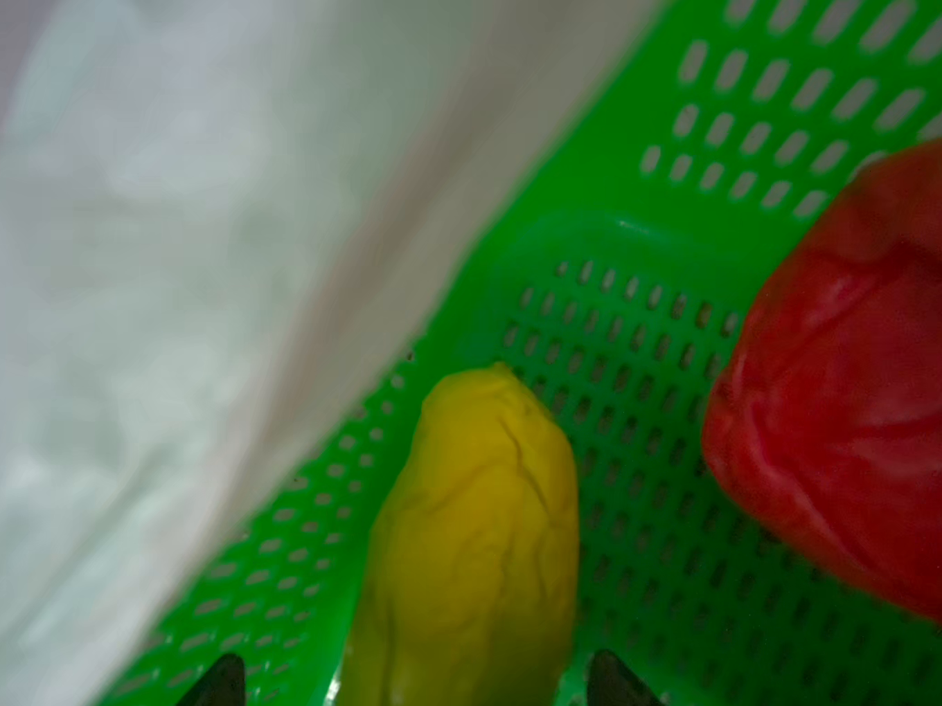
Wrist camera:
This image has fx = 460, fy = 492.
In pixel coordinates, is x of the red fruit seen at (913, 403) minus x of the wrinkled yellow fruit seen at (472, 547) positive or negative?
Positive.
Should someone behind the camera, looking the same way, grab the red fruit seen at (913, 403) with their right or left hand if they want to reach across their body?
Left.
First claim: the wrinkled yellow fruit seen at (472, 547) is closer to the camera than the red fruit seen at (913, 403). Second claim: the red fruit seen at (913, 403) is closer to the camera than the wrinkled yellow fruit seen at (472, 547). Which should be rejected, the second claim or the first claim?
The first claim.
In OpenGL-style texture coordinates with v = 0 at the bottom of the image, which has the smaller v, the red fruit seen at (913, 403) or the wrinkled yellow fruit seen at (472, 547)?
The wrinkled yellow fruit.
